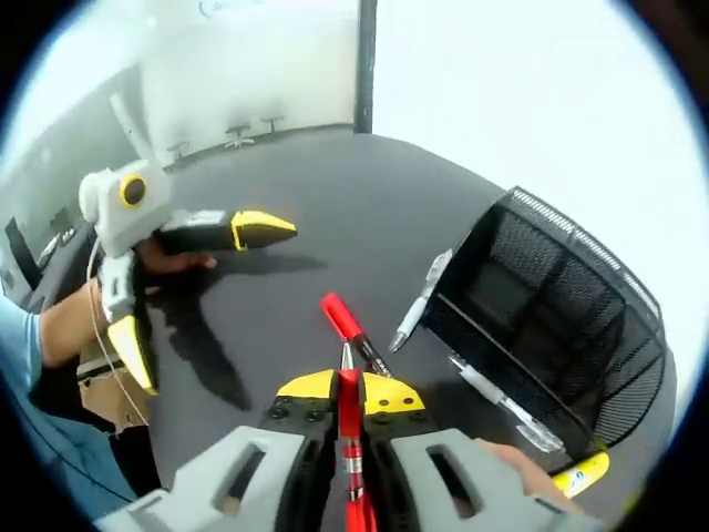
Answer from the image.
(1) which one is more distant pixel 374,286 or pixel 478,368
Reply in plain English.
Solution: Between pixel 478,368 and pixel 374,286, the one that lies farther from the camera is pixel 374,286.
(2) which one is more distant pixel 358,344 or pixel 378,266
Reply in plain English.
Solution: Between pixel 378,266 and pixel 358,344, the one that lies farther from the camera is pixel 378,266.
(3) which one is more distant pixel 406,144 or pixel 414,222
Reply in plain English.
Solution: Between pixel 414,222 and pixel 406,144, the one that lies farther from the camera is pixel 406,144.
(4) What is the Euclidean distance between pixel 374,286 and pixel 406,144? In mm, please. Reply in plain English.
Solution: The real-world distance between pixel 374,286 and pixel 406,144 is approximately 604 millimeters.
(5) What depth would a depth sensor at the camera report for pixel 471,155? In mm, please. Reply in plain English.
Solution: The estimated depth of pixel 471,155 from the camera is 493 millimeters.
